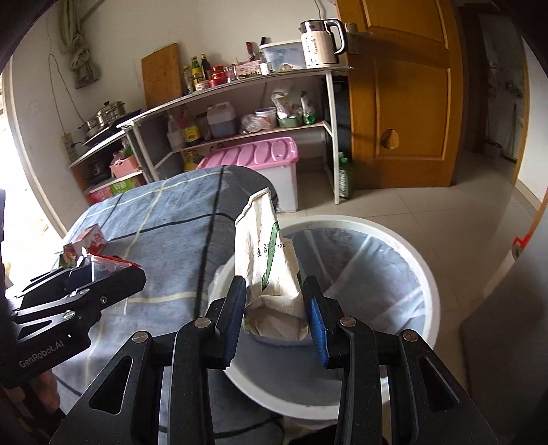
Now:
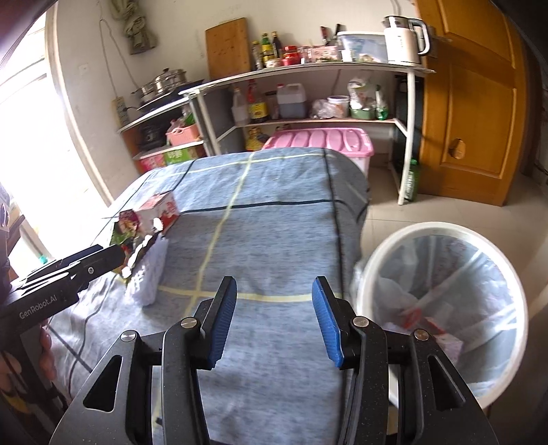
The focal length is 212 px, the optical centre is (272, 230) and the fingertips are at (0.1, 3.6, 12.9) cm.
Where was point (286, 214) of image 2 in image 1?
[174, 232]
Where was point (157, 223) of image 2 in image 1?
[83, 251]
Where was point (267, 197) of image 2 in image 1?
[164, 220]
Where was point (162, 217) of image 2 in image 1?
[91, 246]
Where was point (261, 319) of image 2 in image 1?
[143, 316]
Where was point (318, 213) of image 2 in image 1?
[197, 227]
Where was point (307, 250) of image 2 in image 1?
[179, 260]
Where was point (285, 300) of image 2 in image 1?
[160, 300]
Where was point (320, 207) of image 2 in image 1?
[200, 222]
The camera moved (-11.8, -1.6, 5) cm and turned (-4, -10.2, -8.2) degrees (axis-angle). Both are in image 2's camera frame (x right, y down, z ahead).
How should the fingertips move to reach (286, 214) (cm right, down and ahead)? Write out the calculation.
Match in image 1: (174, 232)
Lens distortion: too large to triangulate
Depth ≈ 29.3 cm
Right of the camera = (x - centre x) × depth / focal length = (286 - 272) × 29.3 / 212 = 1.9 cm
Down from the camera = (y - centre y) × depth / focal length = (214 - 230) × 29.3 / 212 = -2.2 cm
Offset = (right, down, depth) - fingertips = (1.9, -2.2, 29.3) - (0.1, 3.6, 12.9) = (1.8, -5.8, 16.4) cm
Between the fingers? no
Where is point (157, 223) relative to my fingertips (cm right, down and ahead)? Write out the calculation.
Match in image 1: (83, 251)
Lens distortion: too large to triangulate
Depth ≈ 25.8 cm
Right of the camera ≈ -15.8 cm
Down from the camera ≈ -1.0 cm
Offset = (right, down, depth) - fingertips = (-15.8, -1.0, 25.8) - (0.1, 3.6, 12.9) = (-15.9, -4.6, 12.9) cm
Between the fingers? no
